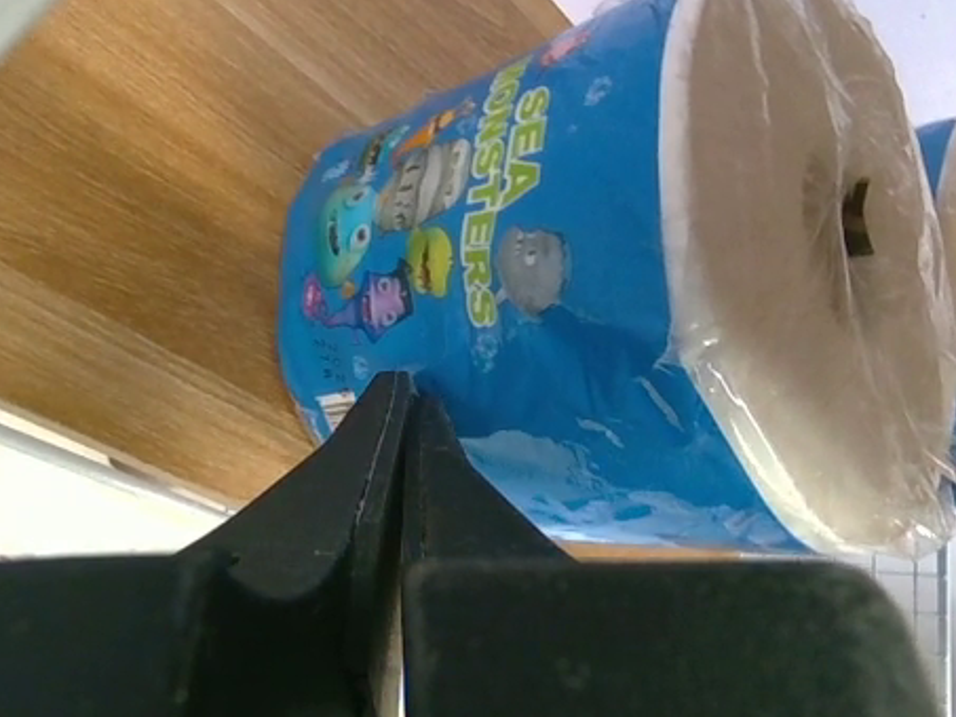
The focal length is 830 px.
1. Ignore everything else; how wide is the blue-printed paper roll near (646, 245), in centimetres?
8.9 centimetres
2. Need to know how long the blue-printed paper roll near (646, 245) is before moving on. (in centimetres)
Maybe 13.1 centimetres.
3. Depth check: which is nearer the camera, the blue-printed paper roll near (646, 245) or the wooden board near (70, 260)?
The blue-printed paper roll is closer to the camera.
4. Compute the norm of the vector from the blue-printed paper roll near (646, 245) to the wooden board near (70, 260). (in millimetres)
The distance is about 105 millimetres.
